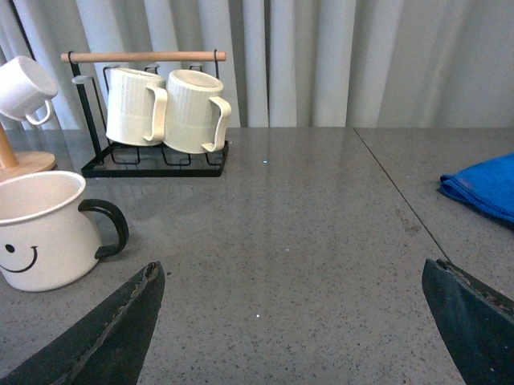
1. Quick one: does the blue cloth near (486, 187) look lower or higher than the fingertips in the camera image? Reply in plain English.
The blue cloth near (486, 187) is higher in the camera image.
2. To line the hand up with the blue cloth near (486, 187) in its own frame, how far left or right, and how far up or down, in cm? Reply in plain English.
Shift 29.5 cm to the right and 13.1 cm down.
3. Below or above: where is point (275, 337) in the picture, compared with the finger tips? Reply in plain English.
Point (275, 337) appears below the finger tips in the picture.
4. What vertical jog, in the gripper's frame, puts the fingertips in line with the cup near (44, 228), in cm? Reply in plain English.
In the gripper's own frame, the vertical correction needed to align with the cup near (44, 228) is 8.8 cm down.
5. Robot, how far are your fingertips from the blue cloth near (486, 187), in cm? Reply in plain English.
Distance is 43.8 cm.
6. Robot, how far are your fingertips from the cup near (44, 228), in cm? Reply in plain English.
Distance is 25.2 cm.
